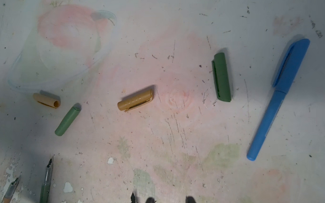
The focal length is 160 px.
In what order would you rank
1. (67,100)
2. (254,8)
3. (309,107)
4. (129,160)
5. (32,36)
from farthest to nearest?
(32,36), (67,100), (129,160), (254,8), (309,107)

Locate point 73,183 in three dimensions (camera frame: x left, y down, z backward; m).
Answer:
(0.152, 0.133, -0.271)

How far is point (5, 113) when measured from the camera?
34.5 cm

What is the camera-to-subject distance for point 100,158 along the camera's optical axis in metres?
0.258

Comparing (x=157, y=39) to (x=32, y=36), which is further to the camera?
(x=32, y=36)

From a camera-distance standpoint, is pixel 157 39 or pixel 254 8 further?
pixel 157 39

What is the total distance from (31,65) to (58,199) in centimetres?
24.6

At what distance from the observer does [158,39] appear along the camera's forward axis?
0.244 m

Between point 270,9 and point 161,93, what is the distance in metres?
0.167

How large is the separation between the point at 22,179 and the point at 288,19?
0.500 m

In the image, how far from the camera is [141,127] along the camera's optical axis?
23.9cm

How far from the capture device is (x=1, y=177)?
334mm

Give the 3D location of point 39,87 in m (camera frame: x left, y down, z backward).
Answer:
(0.235, -0.024, -0.319)

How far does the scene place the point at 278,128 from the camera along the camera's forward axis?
181mm

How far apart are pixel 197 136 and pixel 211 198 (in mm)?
76

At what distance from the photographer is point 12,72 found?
0.348 m

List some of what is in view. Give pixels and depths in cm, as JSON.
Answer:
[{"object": "dark green cap", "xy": [221, 77], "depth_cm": 19.8}, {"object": "light green cap", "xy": [67, 118], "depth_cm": 27.6}, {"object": "capped blue pen", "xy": [278, 98], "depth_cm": 17.7}]

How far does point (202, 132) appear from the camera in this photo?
0.209 metres
